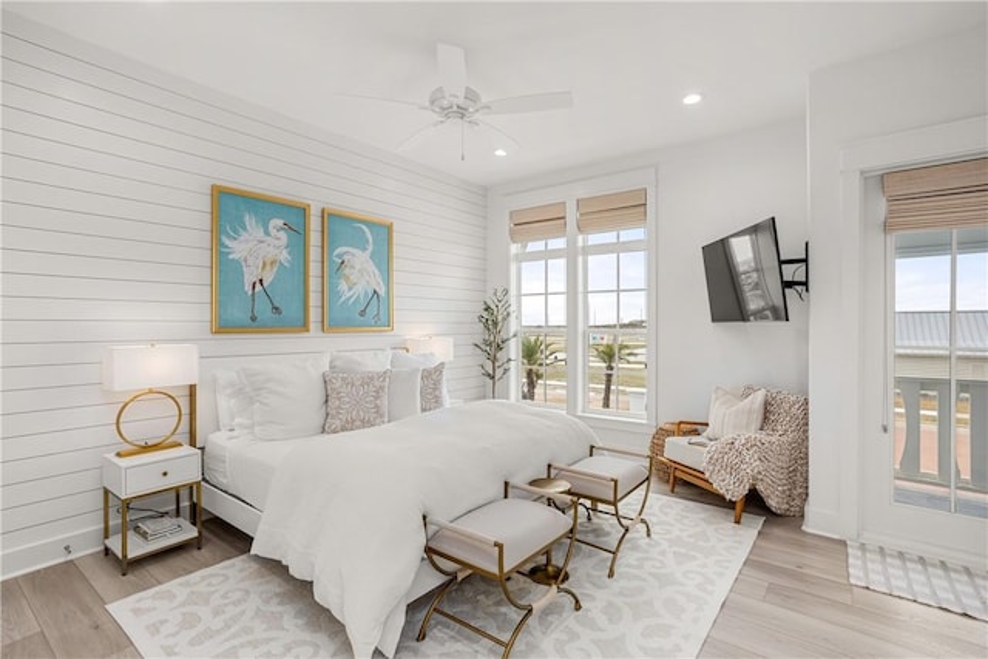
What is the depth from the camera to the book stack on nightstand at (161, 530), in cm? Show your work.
Edge pixels: (135, 532), (182, 521)
Real span across the line of sight ≈ 28.4 cm
Span in the image = √((182 − 135)² + (532 − 521)²) = 48 px
Focal length ≈ 490 px
Distance from the camera = focal length × real span / span in the image = 490 × 28.4 / 48 = 289.9 cm
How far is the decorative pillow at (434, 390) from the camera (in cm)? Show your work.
Edge pixels: (431, 365), (433, 410)
Real span across the line of sight ≈ 34.5 cm
Span in the image = √((433 − 431)² + (410 − 365)²) = 45 px
Distance from the camera = focal length × real span / span in the image = 490 × 34.5 / 45 = 375.7 cm
